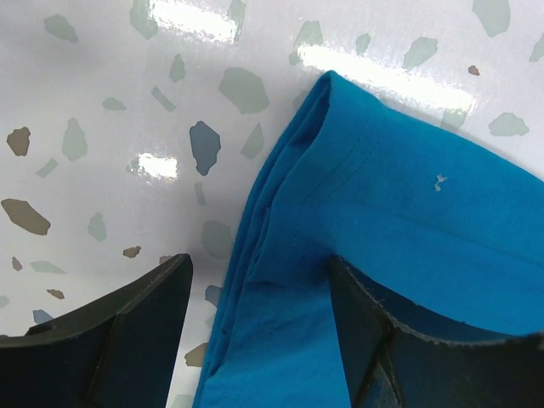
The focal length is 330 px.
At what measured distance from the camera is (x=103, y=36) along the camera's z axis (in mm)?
120

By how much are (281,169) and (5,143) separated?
0.112m

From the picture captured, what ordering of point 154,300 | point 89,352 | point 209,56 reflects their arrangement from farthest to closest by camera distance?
point 209,56 > point 154,300 > point 89,352

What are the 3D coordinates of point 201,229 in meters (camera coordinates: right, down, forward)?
(-0.034, 0.010, 0.149)

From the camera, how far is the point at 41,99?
0.415ft

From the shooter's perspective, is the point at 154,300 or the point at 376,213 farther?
the point at 376,213

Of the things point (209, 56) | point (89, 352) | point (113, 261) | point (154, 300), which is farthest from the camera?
point (113, 261)

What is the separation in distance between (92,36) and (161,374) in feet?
0.398

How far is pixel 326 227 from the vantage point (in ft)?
0.466

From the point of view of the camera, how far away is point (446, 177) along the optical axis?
0.135 m

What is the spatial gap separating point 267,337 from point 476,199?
0.113 meters

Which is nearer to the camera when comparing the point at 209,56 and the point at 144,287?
the point at 144,287

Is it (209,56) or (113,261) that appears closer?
(209,56)

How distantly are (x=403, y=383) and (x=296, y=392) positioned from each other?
13.0 centimetres

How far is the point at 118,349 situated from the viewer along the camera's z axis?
0.254 ft

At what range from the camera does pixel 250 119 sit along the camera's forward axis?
0.434 feet

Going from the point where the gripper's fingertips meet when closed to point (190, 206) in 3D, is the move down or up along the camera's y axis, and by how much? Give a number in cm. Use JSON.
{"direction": "up", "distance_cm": 2.5}

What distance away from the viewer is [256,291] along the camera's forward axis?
151 mm

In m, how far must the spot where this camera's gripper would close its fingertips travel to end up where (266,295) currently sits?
0.017

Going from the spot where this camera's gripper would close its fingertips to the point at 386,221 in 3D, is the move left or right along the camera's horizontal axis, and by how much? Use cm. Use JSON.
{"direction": "right", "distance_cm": 5.5}

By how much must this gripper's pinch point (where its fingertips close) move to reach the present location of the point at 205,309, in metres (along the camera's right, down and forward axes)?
(-0.028, 0.027, 0.016)

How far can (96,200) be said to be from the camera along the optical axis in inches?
5.58

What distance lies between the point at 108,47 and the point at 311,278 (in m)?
0.123

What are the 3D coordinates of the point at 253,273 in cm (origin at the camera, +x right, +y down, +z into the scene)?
(-1.0, 2.9, 14.6)

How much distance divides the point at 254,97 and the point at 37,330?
0.101m

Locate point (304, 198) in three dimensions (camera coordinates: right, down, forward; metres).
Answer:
(0.011, -0.003, 0.137)

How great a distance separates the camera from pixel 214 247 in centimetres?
15.2
